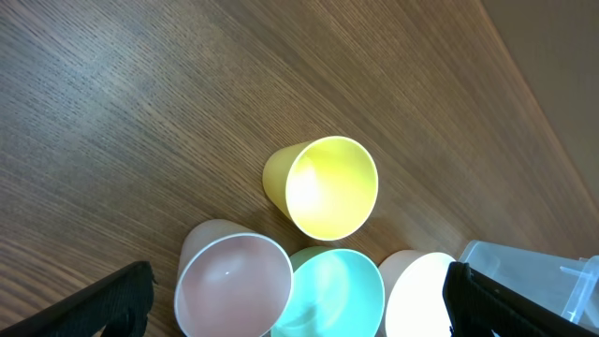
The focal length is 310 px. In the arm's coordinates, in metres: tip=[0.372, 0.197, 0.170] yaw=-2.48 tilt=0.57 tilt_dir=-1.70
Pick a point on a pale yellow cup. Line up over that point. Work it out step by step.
Pale yellow cup: at (319, 177)
Going straight down, the gripper lands at: (210, 195)
Gap right in the picture: about 0.099 m
Gap up in the picture: about 0.014 m
Picture right, in the arm's axes = (cos(yaw), sin(yaw)) = (cos(-2.48), sin(-2.48)) = (-0.789, -0.614)
Picture up, in the arm's axes = (-sin(yaw), cos(yaw)) = (0.614, -0.789)
Move = gap right * picture right + gap up * picture up = 0.099 * (-0.789, -0.614) + 0.014 * (0.614, -0.789) = (-0.070, -0.072) m
Goal = tip + move = (0.372, 0.197) + (-0.070, -0.072) = (0.302, 0.125) m
Distance to move = sqrt((-0.070)^2 + (-0.072)^2) = 0.100 m
Lined up before the move (within 0.02 m)? 0.100 >= 0.02, so no
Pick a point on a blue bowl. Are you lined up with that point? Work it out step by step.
Blue bowl: at (335, 305)
Going straight down, the gripper lands at: (210, 195)
Gap right in the picture: about 0.130 m
Gap up in the picture: about -0.128 m
Picture right, in the arm's axes = (cos(yaw), sin(yaw)) = (cos(-2.48), sin(-2.48)) = (-0.789, -0.614)
Picture up, in the arm's axes = (-sin(yaw), cos(yaw)) = (0.614, -0.789)
Move = gap right * picture right + gap up * picture up = 0.130 * (-0.789, -0.614) + (-0.128) * (0.614, -0.789) = (-0.181, 0.021) m
Goal = tip + move = (0.372, 0.197) + (-0.181, 0.021) = (0.191, 0.218) m
Distance to move = sqrt((-0.181)^2 + 0.021^2) = 0.182 m
Lined up (within 0.02 m)? 0.182 >= 0.02, so no
